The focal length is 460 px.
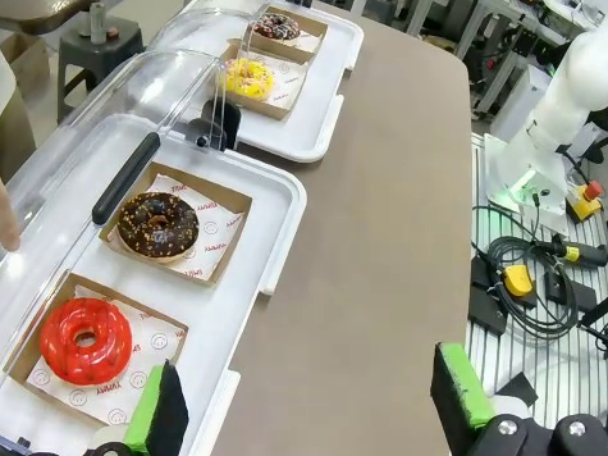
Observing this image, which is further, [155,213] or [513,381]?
[513,381]

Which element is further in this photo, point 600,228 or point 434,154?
point 600,228

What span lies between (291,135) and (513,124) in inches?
77.14

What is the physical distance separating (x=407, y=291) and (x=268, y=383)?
22.2 cm

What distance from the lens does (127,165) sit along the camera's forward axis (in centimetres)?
32.6

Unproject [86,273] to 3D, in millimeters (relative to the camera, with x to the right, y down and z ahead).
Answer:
(-240, 51, 473)

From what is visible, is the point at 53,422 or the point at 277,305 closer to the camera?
the point at 53,422

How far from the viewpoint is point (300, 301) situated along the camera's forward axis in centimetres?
53.4

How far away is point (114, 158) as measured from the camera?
13.80 inches

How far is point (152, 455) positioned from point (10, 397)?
0.38m

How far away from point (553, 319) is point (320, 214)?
54.3cm

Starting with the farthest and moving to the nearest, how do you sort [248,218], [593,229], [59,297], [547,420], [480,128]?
[480,128]
[593,229]
[547,420]
[248,218]
[59,297]

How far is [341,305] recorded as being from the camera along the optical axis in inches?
21.45

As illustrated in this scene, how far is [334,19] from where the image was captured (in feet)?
2.95

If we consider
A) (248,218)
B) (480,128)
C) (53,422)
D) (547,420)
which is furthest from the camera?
(480,128)

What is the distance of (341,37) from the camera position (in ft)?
2.90

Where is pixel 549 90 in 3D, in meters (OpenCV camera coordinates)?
(0.512, -0.281, 0.839)

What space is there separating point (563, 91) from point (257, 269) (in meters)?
0.72

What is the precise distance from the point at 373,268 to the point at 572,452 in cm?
50.2

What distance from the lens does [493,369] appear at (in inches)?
28.33

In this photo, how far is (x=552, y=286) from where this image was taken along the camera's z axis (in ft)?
2.78

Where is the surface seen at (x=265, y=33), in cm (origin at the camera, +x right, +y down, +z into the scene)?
(-6.5, -35.1, 78.7)

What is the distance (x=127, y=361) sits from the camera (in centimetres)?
41.0
